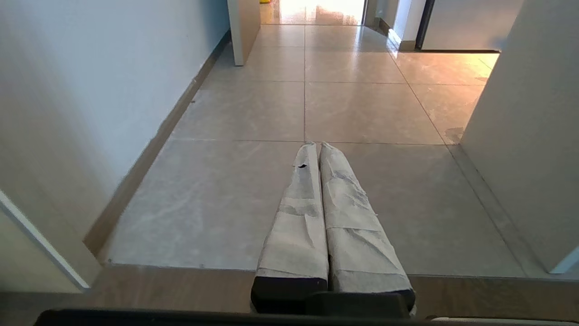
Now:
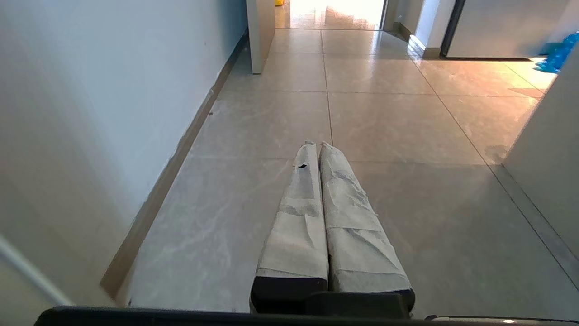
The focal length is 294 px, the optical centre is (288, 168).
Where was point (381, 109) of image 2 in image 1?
[354, 96]
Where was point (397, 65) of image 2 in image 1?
[374, 57]
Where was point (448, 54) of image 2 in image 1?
[423, 47]
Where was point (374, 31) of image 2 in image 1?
[357, 26]
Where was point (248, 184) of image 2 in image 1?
[223, 162]
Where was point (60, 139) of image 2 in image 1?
[44, 109]
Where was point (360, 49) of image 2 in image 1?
[341, 42]
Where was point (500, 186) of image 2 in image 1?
[455, 162]
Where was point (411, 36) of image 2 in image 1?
[390, 30]
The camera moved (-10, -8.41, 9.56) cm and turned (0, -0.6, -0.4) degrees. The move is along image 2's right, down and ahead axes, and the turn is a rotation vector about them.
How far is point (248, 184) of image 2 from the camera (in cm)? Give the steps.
In image 1: (223, 162)
Lens distortion: small
Without the rotation = (223, 162) rotated by (0, 0.6, 0.4) degrees = (226, 162)
Shift in x = 226 - 248 = -22 px
Pixels from centre = 226 - 288 = -62 px
Depth = (focal length * move right - pixels from centre * move ahead) / shift = (294 * (-10) - (-62) * 9.56) / (-22) = (-2940 - (-592.72)) / (-22) = -2347.28 / (-22) = 106.7 cm
